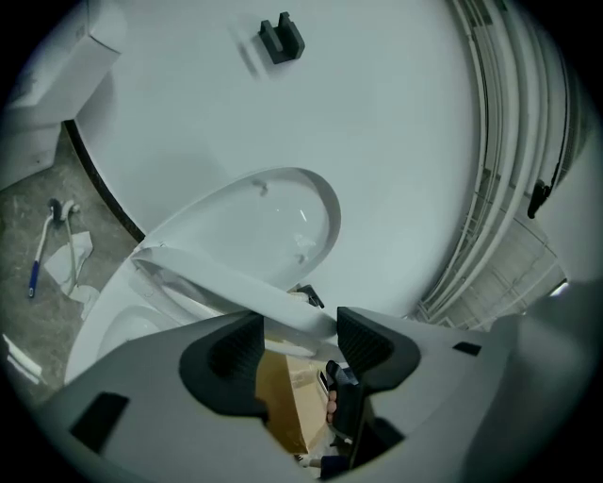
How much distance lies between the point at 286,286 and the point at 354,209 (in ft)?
1.72

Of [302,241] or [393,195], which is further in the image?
[393,195]

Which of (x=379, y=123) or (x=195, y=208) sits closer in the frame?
(x=195, y=208)

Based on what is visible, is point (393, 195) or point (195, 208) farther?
point (393, 195)

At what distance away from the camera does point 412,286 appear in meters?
1.61

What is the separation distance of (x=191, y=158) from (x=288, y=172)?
0.42 meters

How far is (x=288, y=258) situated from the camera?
463 mm

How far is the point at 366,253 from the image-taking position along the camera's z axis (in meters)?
0.94

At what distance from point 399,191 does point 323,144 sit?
52.9cm

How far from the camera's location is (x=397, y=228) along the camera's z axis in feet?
2.88

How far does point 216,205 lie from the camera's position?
0.32 m

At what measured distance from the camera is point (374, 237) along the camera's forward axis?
34.09 inches

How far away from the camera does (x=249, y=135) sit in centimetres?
43.3

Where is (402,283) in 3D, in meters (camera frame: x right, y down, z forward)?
(1.210, 0.509, 1.439)

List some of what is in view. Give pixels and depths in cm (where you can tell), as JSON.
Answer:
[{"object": "seat", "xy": [203, 283]}, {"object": "lid", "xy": [268, 222], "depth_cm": 39.0}]

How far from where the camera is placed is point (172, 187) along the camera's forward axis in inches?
17.99

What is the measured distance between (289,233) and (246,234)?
0.13 metres

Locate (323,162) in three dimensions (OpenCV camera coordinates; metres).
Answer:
(0.096, -0.328, 0.550)
